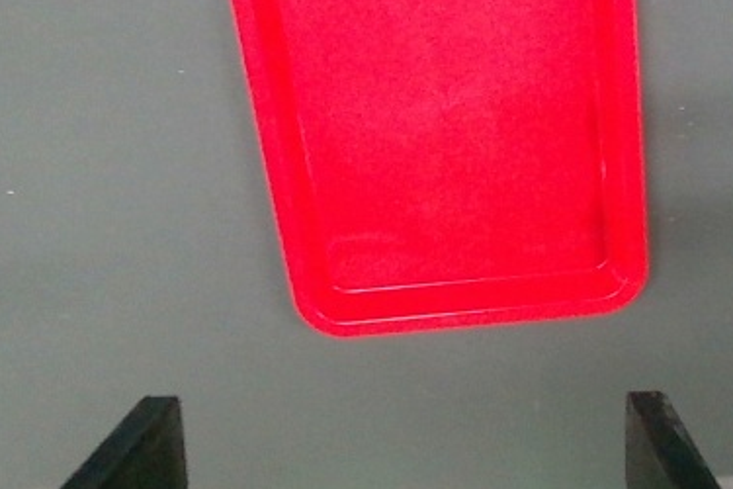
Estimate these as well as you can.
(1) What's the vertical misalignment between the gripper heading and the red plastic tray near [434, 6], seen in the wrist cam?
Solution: 134 millimetres up
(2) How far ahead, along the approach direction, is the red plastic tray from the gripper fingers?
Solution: Roughly 377 millimetres
